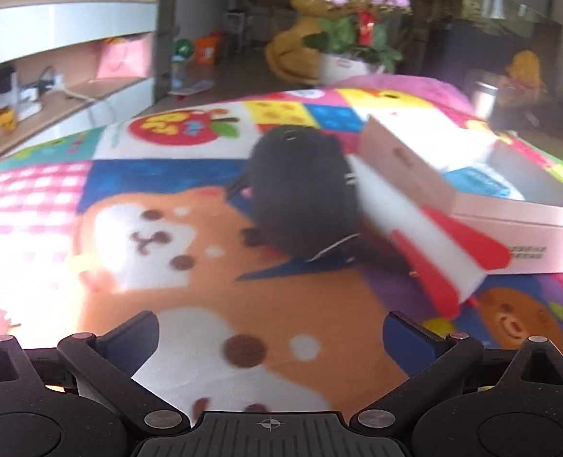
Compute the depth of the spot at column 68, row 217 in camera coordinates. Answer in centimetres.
Depth: 24.8 cm.
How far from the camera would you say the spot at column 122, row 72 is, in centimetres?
I'd estimate 194.7 cm.
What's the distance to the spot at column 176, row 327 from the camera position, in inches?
Roughly 7.3 in.
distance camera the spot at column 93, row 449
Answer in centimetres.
Looks like 4.7 cm.
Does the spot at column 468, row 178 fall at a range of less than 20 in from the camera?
Yes
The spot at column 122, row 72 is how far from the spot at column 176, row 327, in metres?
Roughly 2.242 m.
